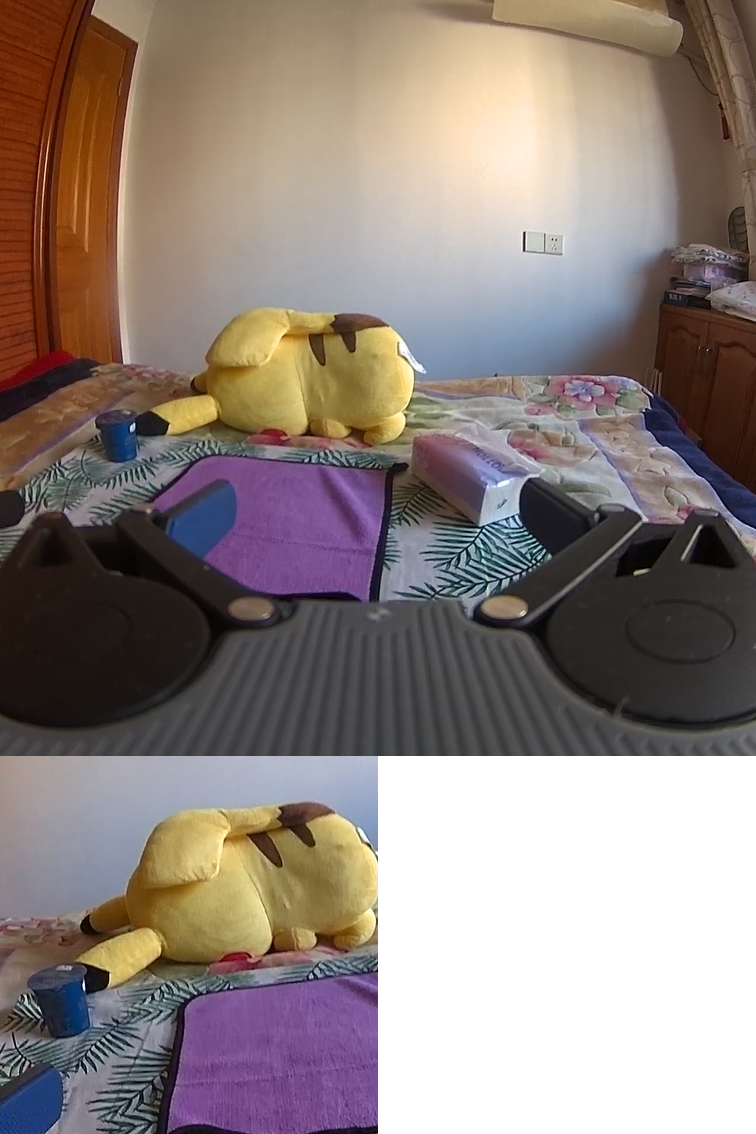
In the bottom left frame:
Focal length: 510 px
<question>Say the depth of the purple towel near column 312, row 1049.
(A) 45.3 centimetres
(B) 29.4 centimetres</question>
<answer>A</answer>
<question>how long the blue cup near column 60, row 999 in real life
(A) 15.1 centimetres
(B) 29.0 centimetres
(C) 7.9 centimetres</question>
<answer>C</answer>
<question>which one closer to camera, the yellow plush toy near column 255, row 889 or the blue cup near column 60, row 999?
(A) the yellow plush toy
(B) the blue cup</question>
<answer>B</answer>
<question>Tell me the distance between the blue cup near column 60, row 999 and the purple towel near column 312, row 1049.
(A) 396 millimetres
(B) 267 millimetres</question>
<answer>B</answer>
